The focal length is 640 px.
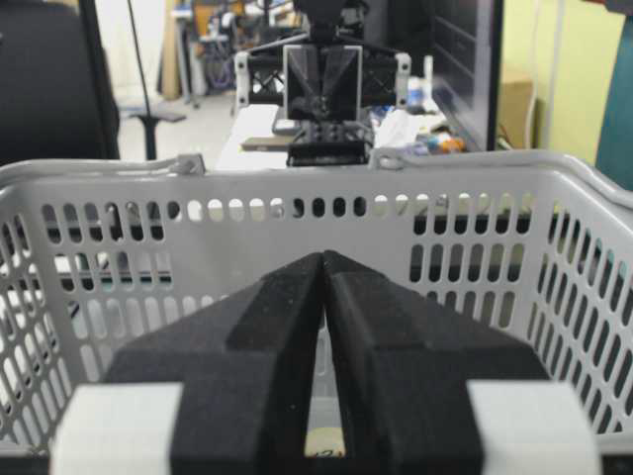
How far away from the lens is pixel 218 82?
4160mm

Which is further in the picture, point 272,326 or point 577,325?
point 577,325

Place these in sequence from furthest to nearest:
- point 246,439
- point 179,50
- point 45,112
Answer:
point 179,50
point 45,112
point 246,439

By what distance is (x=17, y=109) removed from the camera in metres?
0.96

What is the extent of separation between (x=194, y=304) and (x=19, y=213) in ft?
0.46

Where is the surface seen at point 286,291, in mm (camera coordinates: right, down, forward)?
(-5, 8, 117)

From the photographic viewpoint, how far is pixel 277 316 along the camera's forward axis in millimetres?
102

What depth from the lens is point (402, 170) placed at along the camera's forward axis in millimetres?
447

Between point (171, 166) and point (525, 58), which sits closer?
point (171, 166)

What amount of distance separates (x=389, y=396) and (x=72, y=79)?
923 mm

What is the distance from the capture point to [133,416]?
74mm

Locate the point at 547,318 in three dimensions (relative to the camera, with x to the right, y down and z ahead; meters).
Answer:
(0.164, 0.050, 0.450)

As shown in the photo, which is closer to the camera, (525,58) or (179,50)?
(525,58)

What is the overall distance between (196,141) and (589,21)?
6.445 feet

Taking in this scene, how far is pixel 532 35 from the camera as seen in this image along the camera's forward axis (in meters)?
2.29

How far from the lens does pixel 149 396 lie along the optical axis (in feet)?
0.25

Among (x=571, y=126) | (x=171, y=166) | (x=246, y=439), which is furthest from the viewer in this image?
(x=571, y=126)

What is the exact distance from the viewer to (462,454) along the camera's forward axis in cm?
7.0

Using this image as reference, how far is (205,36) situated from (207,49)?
84mm

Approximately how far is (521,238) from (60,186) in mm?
326

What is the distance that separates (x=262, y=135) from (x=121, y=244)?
0.95 m

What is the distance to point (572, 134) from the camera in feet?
6.80

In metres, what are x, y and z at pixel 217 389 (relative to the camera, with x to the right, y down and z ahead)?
(-0.012, 0.018, 0.079)
